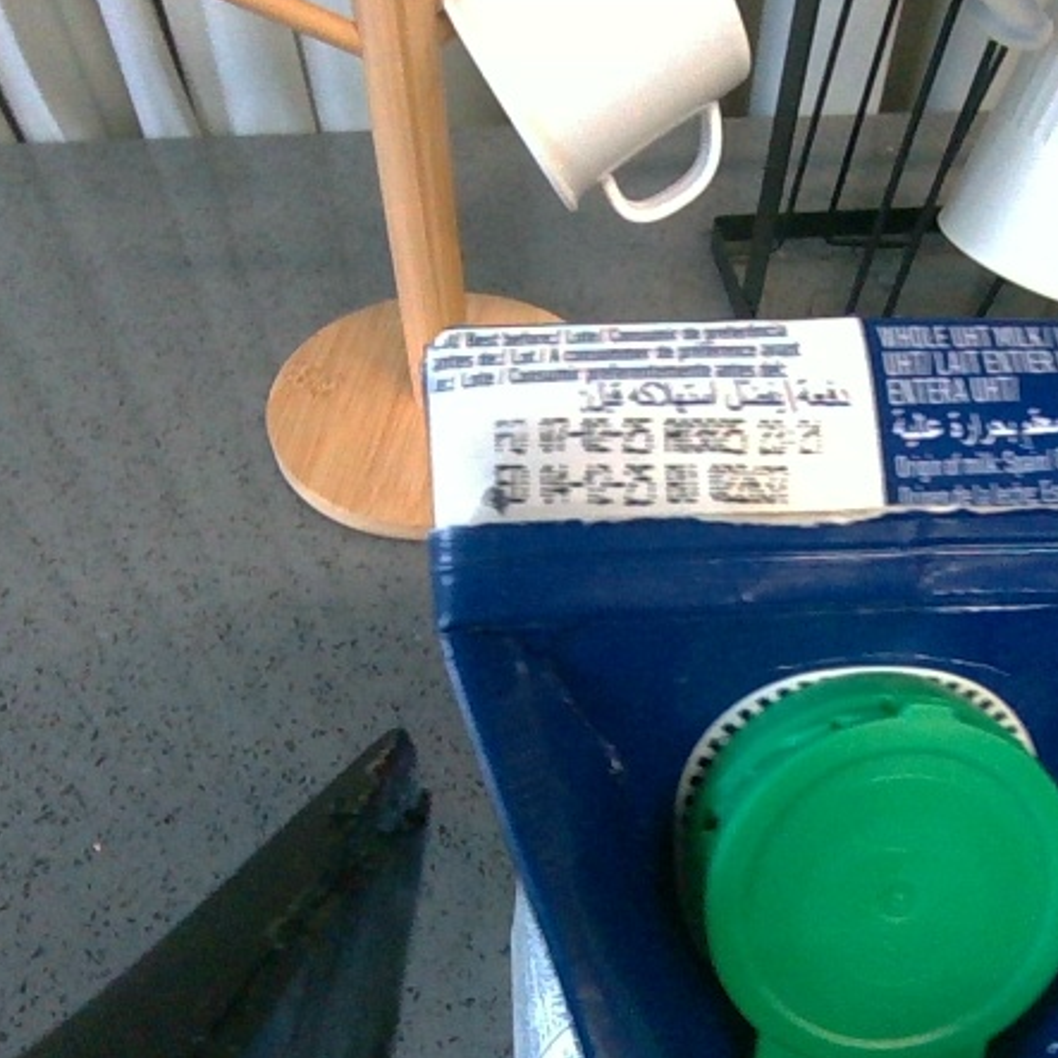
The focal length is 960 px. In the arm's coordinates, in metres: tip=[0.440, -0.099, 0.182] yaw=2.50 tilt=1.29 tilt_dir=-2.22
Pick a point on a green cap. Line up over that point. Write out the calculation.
Green cap: at (875, 872)
Going straight down, the gripper lands at: (718, 743)
Offset right in the picture ≈ 0.008 m
Offset up in the picture ≈ -0.024 m
Picture right, in the arm's axes = (cos(yaw), sin(yaw)) = (cos(2.50), sin(2.50)) = (-0.801, 0.598)
Picture up, in the arm's axes = (-sin(yaw), cos(yaw)) = (-0.598, -0.801)
Move = offset right × picture right + offset up × picture up = 0.008 × (-0.801, 0.598) + (-0.024) × (-0.598, -0.801) = (0.008, 0.024) m
Goal = tip + move = (0.440, -0.099) + (0.008, 0.024) = (0.448, -0.075) m
Distance to move = √(0.008² + 0.024²) = 0.025 m
Lined up before moving (within 0.02 m)? 0.025 ≥ 0.02, so no
